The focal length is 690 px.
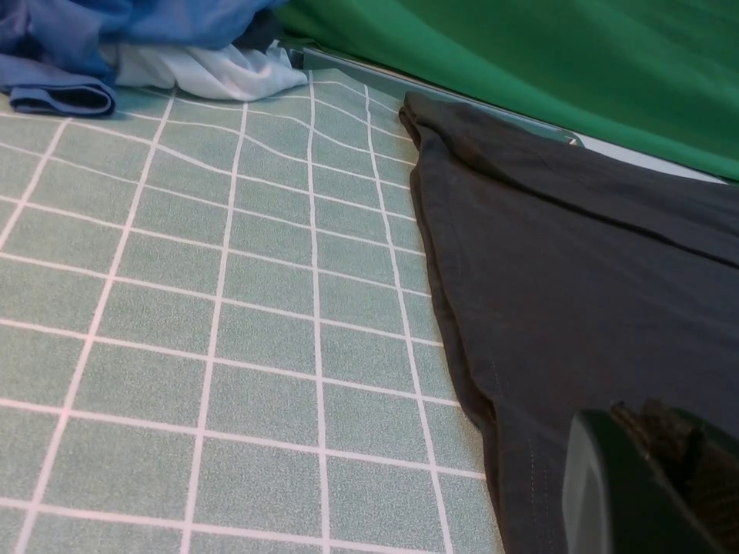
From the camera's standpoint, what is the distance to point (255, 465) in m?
0.278

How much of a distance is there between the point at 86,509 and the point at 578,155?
53.3 centimetres

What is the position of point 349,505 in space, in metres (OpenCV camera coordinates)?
(-0.008, 0.092, 0.279)

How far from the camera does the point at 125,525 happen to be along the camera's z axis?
0.241 metres

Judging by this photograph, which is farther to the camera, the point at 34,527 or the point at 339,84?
the point at 339,84

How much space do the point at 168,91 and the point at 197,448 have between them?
31.3cm

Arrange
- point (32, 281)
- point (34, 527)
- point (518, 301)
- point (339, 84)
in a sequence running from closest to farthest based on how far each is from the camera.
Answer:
point (34, 527), point (32, 281), point (518, 301), point (339, 84)

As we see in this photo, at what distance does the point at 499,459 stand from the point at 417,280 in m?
0.139

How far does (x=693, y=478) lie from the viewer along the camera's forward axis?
0.096 metres

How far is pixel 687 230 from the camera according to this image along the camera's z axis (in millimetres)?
599

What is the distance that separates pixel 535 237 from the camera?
0.506 metres

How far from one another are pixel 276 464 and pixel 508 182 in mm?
352

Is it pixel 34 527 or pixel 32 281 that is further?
pixel 32 281

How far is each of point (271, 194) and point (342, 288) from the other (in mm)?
95

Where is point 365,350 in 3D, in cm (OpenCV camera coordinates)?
(-0.2, 3.8, 35.6)

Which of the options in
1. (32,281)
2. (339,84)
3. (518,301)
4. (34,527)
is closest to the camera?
(34,527)

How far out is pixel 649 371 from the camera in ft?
1.359

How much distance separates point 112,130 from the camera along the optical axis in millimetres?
439

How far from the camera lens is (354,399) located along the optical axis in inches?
12.84

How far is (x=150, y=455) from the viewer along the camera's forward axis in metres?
0.266

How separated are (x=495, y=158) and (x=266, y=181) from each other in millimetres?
210

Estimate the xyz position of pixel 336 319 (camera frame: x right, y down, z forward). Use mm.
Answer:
(-17, 23, 368)

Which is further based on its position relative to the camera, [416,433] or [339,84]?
[339,84]
